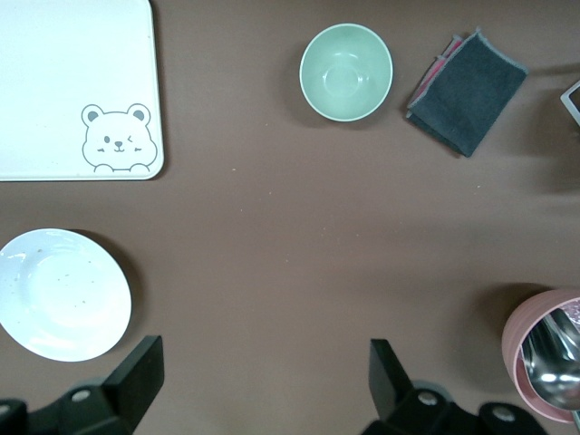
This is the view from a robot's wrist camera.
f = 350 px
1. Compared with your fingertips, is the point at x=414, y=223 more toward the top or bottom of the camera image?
Top
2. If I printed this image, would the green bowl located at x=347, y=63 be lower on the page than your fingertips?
No
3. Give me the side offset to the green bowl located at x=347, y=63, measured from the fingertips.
Right: 9.1 centimetres
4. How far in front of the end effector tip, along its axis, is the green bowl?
35.1 centimetres
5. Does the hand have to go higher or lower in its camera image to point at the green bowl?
Up
